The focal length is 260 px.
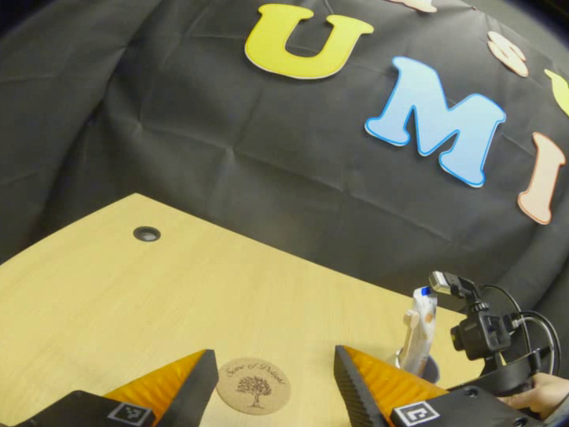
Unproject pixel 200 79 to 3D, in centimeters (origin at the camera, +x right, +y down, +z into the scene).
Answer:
(-26.8, -50.8, 69.0)

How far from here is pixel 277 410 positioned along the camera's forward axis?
21.3 centimetres

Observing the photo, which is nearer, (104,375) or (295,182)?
(104,375)

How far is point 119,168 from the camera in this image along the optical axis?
763 mm

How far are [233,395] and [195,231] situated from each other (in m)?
0.443

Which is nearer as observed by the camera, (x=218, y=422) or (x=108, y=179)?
(x=218, y=422)

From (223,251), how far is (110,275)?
0.881 ft

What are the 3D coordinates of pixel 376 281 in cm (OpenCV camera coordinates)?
(30.1, 24.5, 75.6)

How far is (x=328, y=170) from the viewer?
2.346 ft

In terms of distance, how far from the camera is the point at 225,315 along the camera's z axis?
14.16 inches

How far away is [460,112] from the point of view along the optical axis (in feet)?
1.922

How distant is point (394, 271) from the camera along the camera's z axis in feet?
2.430

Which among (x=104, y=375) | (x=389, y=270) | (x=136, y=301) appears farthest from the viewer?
(x=389, y=270)

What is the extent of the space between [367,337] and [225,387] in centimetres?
30.6

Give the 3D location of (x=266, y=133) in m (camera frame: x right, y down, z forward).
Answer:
(-0.054, -0.273, 0.717)

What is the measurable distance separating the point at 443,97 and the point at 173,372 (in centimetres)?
90.2

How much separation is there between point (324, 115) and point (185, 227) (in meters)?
0.523

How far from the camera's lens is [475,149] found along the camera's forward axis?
1.971 feet

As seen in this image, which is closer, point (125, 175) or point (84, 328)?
point (84, 328)

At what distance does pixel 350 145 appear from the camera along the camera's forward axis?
690 mm

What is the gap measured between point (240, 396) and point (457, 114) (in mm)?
923

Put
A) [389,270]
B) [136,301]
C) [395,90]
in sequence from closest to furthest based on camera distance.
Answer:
1. [136,301]
2. [395,90]
3. [389,270]

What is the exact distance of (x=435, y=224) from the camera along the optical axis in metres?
0.688
